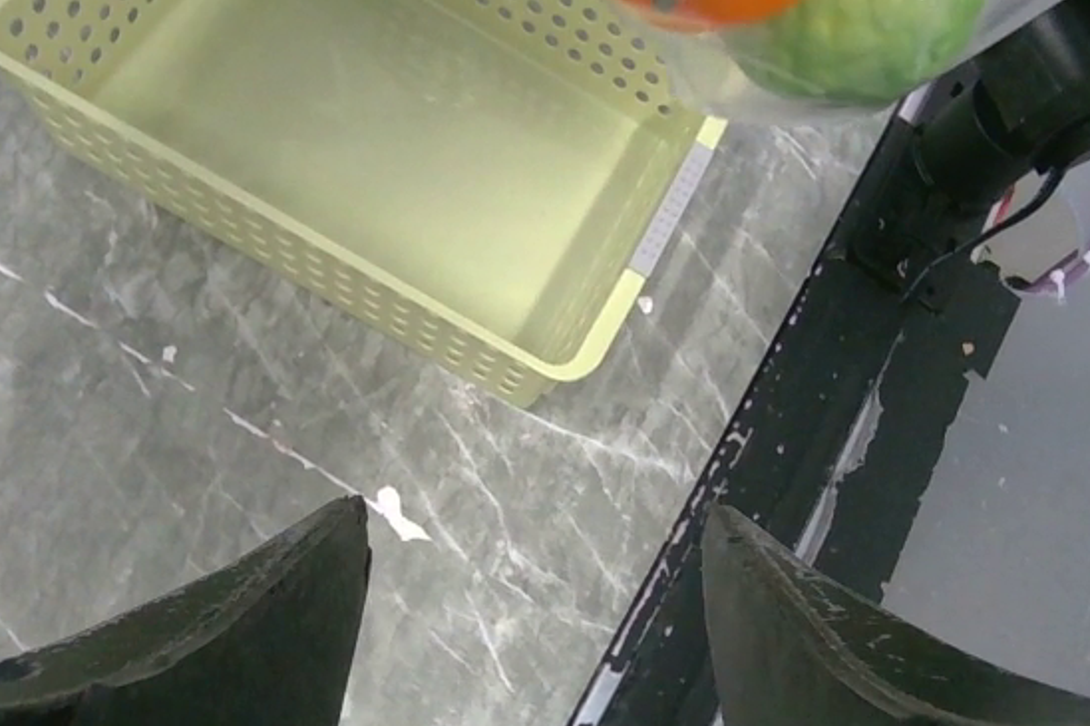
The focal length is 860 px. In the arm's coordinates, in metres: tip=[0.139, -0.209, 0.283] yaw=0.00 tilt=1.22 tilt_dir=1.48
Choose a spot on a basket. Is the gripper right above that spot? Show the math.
Basket: pixel (374, 100)
Spot straight below the gripper: (416, 633)
Gap right in the image: about -0.044 m
Gap up in the image: about 0.282 m
Image right, in the arm's axes = (cos(yaw), sin(yaw)) = (cos(0.00), sin(0.00)) = (1.000, 0.000)
Image up, in the arm's axes = (-sin(yaw), cos(yaw)) = (0.000, 1.000)
Move = gap right * image right + gap up * image up = -0.044 * (1.000, 0.000) + 0.282 * (0.000, 1.000) = (-0.044, 0.282) m
Target = tip + move = (0.139, -0.209) + (-0.044, 0.282) = (0.095, 0.073) m
Length of the move = sqrt((-0.044)^2 + 0.282^2) = 0.285 m
Lined up (within 0.02 m)? 0.285 >= 0.02, so no
